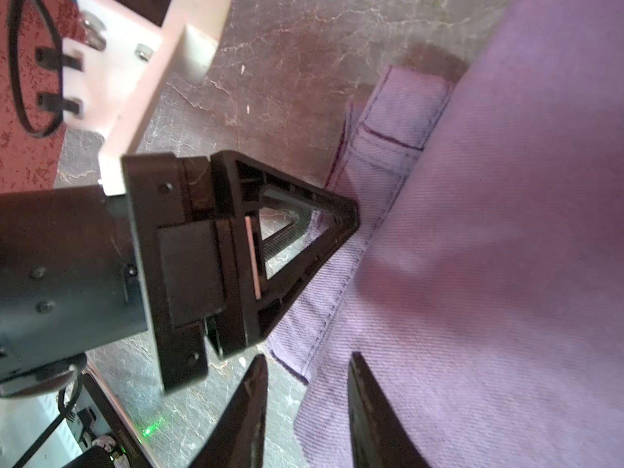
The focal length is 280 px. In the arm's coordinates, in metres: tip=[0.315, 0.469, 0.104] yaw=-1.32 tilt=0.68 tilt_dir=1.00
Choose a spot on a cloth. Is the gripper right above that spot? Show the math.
Cloth: at (520, 312)
Where the gripper would land: (344, 336)
Error right in the image: about 0.066 m
Error up in the image: about 0.017 m
Image right, in the arm's axes = (cos(yaw), sin(yaw)) = (cos(-1.32), sin(-1.32)) = (0.248, -0.969)
Image up, in the arm's axes = (-sin(yaw), cos(yaw)) = (0.969, 0.248)
Move = error right * image right + error up * image up = 0.066 * (0.248, -0.969) + 0.017 * (0.969, 0.248) = (0.033, -0.060) m
Target = tip + move = (0.315, 0.469) + (0.033, -0.060) = (0.348, 0.409) m
Length of the move = sqrt(0.033^2 + (-0.060)^2) = 0.068 m
Lined up (within 0.02 m)? 0.068 >= 0.02, so no
